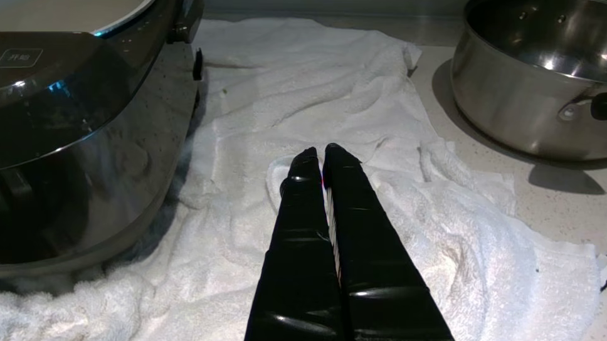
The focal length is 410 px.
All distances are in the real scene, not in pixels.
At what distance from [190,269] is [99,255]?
7.0 cm

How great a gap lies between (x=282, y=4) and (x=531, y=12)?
0.366 m

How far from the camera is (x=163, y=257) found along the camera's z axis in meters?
0.343

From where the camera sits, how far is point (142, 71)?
277 millimetres

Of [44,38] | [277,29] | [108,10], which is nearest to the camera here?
[44,38]

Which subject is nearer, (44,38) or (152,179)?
(44,38)

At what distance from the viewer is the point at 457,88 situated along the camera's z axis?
48.0 cm

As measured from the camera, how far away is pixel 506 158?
0.448m

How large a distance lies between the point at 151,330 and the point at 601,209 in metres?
0.433

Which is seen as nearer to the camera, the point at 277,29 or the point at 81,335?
the point at 81,335

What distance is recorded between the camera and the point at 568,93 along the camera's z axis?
38.1 centimetres

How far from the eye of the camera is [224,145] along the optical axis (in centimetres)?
44.4

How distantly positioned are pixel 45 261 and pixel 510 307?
33.7cm

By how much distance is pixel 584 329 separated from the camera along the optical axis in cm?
31.1

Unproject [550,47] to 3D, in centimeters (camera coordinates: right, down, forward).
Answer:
(32.2, -16.0, 53.6)

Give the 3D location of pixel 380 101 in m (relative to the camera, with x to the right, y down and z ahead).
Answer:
(0.095, -0.085, 0.508)

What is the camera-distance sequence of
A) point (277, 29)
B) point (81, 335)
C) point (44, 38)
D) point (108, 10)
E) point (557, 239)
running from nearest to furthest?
point (44, 38) → point (81, 335) → point (557, 239) → point (108, 10) → point (277, 29)

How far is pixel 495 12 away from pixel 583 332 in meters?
0.381

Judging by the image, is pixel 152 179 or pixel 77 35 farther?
pixel 152 179

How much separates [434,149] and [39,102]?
1.106 feet

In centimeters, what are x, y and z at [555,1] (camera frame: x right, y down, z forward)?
(32.0, -21.5, 52.1)

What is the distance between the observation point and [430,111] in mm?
498

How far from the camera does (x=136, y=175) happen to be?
0.930ft
